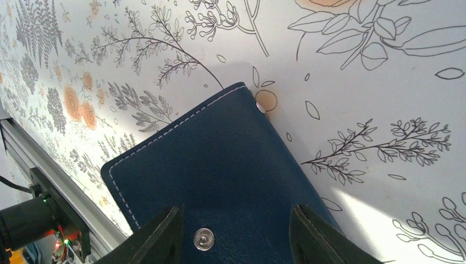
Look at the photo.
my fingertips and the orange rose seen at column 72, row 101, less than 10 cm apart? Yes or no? No.
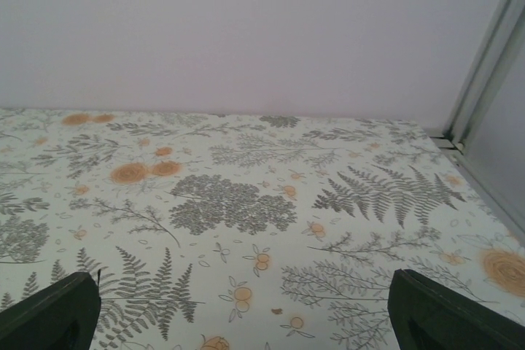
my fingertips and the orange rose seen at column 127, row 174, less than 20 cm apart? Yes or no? No.
